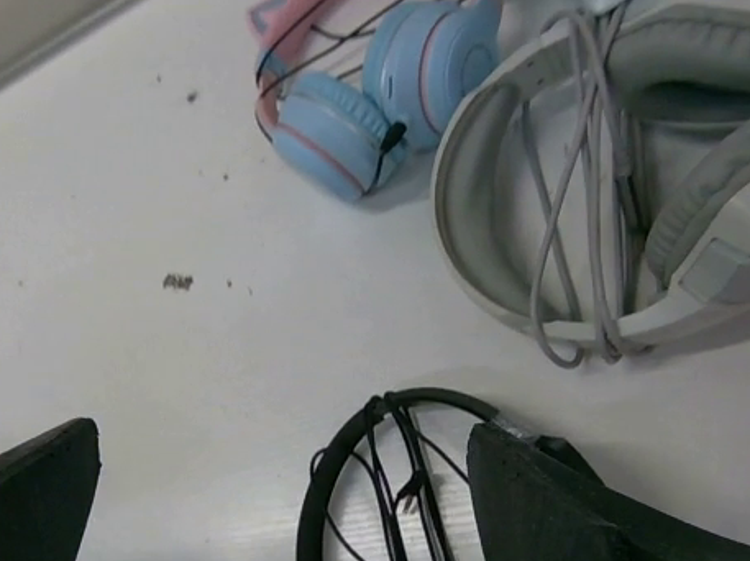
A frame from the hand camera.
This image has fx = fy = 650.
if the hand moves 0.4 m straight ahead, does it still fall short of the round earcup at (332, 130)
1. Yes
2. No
2
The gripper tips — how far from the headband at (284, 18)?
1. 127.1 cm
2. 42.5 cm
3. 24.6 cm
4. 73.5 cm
2
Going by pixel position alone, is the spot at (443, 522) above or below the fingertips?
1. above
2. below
2
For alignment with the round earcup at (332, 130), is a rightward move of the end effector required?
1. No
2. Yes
2
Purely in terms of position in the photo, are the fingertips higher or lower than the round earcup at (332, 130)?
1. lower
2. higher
1
